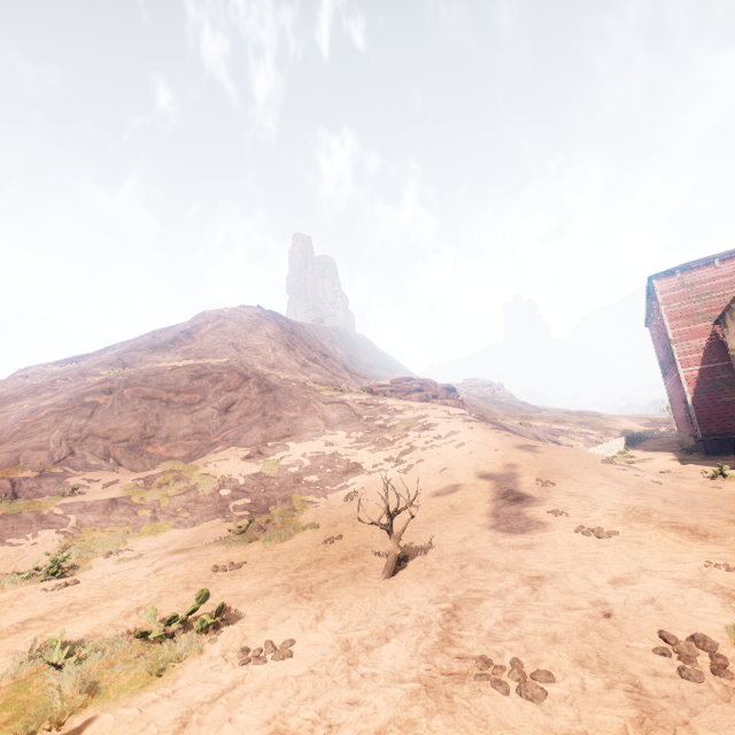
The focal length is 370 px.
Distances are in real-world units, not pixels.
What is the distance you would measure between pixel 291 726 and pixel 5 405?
36243 millimetres

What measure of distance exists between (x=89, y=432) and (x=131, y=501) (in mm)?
8693

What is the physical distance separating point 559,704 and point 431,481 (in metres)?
11.2

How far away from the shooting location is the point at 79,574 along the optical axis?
10.1 meters

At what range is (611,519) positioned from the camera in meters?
9.04

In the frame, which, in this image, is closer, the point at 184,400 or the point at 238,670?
the point at 238,670

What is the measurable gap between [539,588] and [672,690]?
253 centimetres

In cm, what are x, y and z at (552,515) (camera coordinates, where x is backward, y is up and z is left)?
(-988, -397, -499)

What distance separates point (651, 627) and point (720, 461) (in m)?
19.8

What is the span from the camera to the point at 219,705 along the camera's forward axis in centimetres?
396

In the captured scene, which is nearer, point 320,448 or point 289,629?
point 289,629

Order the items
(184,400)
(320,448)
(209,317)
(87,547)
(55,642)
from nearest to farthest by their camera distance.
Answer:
(55,642) → (87,547) → (320,448) → (184,400) → (209,317)

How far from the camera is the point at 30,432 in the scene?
20.6m

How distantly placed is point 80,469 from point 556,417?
58.4 metres

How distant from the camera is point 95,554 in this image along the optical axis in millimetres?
11883

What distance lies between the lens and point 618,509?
383 inches

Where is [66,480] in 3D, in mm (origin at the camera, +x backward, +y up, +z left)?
(-17141, -5276, 14061)

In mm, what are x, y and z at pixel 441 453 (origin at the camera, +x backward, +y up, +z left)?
(-17266, -4020, -3480)

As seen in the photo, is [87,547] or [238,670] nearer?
[238,670]

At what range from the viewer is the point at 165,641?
552 centimetres

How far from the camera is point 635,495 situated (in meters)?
10.7

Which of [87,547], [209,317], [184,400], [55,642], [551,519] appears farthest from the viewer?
[209,317]

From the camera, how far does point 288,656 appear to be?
15.7ft
